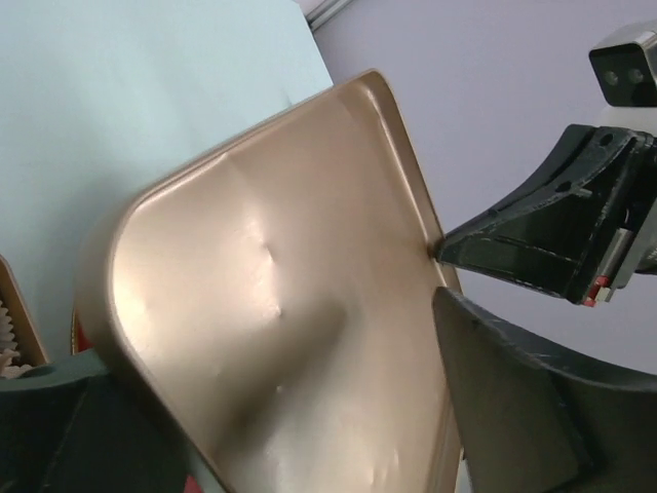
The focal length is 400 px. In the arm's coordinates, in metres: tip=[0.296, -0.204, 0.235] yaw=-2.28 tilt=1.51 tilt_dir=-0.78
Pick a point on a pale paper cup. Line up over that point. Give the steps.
Pale paper cup: pixel (10, 334)
Going straight down, the gripper lands at: (326, 297)
Gap right in the image ≈ -0.052 m
Gap up in the image ≈ 0.021 m (as if seen from straight overhead; perspective puts the point's pixel below the landing spot)
Image right, in the arm's axes = (cos(yaw), sin(yaw)) = (cos(-2.28), sin(-2.28)) = (-0.651, -0.759)
Image up, in the arm's axes = (-sin(yaw), cos(yaw)) = (0.759, -0.651)
Move = gap right · image right + gap up · image up = -0.052 · (-0.651, -0.759) + 0.021 · (0.759, -0.651) = (0.050, 0.026) m
New position = tip + move = (0.296, -0.204) + (0.050, 0.026) = (0.346, -0.178) m
Distance to move = √(0.050² + 0.026²) = 0.056 m
Already lined up (within 0.02 m)? 0.056 ≥ 0.02, so no
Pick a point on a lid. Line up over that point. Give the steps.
Lid: pixel (277, 288)
Going straight down, the gripper lands at: (326, 297)
Gap right in the image ≈ -0.028 m
Gap up in the image ≈ -0.008 m (as if seen from straight overhead; perspective puts the point's pixel above the landing spot)
Image right, in the arm's axes = (cos(yaw), sin(yaw)) = (cos(-2.28), sin(-2.28)) = (-0.651, -0.759)
Image up, in the arm's axes = (-sin(yaw), cos(yaw)) = (0.759, -0.651)
Move = gap right · image right + gap up · image up = -0.028 · (-0.651, -0.759) + (-0.008) · (0.759, -0.651) = (0.012, 0.026) m
New position = tip + move = (0.296, -0.204) + (0.012, 0.026) = (0.308, -0.178) m
Distance to move = √(0.012² + 0.026²) = 0.029 m
Already lined up (within 0.02 m)? 0.029 ≥ 0.02, so no
